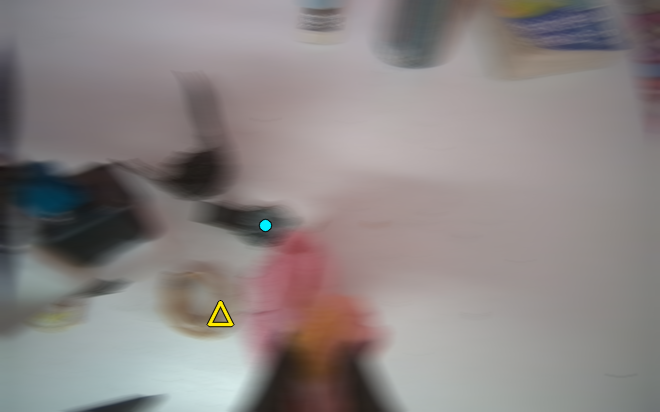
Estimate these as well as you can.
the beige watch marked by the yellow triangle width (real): 6.8 cm
